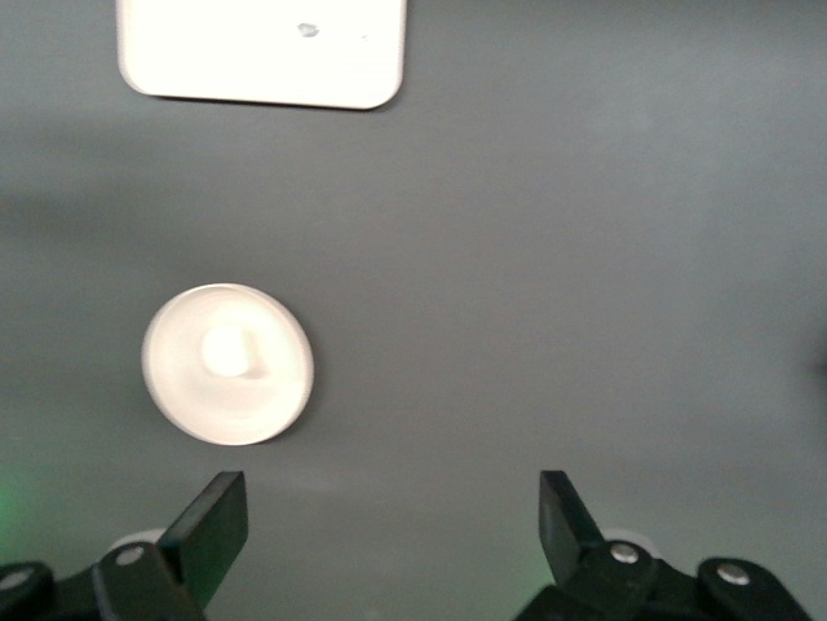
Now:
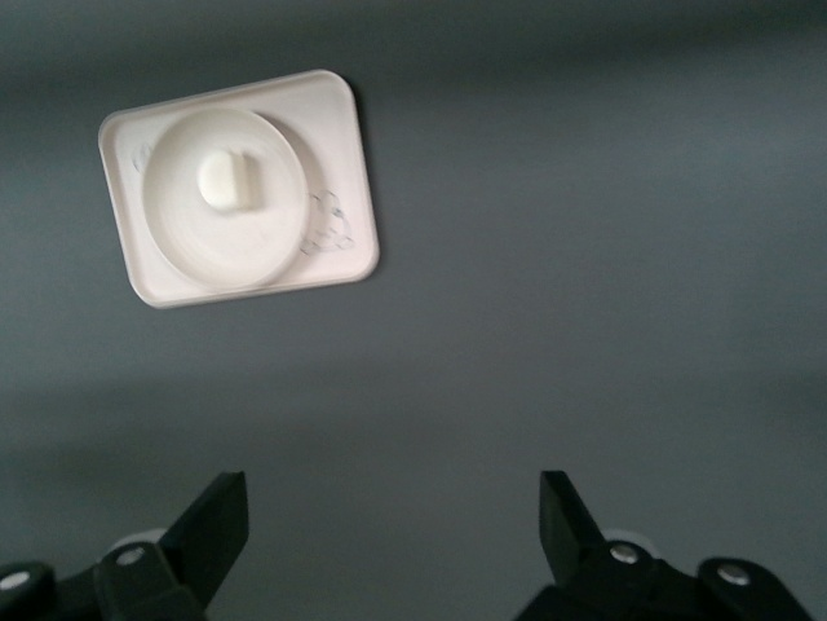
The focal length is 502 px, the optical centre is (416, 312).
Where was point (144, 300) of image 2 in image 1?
[129, 84]
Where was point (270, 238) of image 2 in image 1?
[289, 45]
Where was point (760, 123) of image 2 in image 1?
[765, 40]
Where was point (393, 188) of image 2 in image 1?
[426, 22]
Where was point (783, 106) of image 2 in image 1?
[787, 29]
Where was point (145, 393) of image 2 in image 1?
[110, 187]
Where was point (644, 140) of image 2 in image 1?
[665, 32]
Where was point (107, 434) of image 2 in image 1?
[56, 225]
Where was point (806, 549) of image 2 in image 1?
[714, 438]
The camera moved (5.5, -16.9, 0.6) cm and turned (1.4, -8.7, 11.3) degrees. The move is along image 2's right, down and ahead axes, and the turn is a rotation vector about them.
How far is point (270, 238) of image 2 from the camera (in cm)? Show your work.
In image 1: (289, 45)
Lens distortion: small
With the camera's turn undone = (289, 45) rotated by (-1.4, 8.7, -11.3) degrees = (322, 90)
Parallax in y = 90 − 238 = -148 px
Pixels from centre = 90 − 312 = -222 px
Depth = (focal length × move down − pixels from centre × move ahead) ÷ parallax = (502 × (-16.9) − (-222) × 0.6) ÷ (-148) = (-8483.8 − (-133.2)) ÷ (-148) = -8350.6 ÷ (-148) = 56.4 cm
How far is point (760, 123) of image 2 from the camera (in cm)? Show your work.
In image 1: (765, 40)
Lens distortion: small
With the camera's turn undone = (765, 40) rotated by (-1.4, 8.7, -11.3) degrees = (816, -53)
Parallax in y = -53 − 123 = -176 px
Pixels from centre = -53 − 312 = -365 px
Depth = (focal length × move down − pixels from centre × move ahead) ÷ parallax = (502 × (-16.9) − (-365) × 0.6) ÷ (-176) = (-8483.8 − (-219)) ÷ (-176) = -8264.8 ÷ (-176) = 47.0 cm
